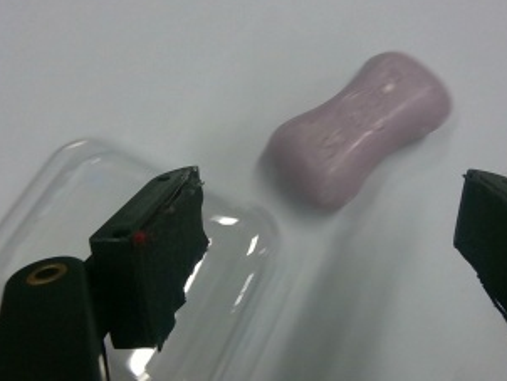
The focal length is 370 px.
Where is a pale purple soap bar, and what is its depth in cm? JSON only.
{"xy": [328, 146], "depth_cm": 16.5}
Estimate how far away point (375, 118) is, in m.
0.170
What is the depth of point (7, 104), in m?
0.224
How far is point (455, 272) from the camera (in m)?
0.170
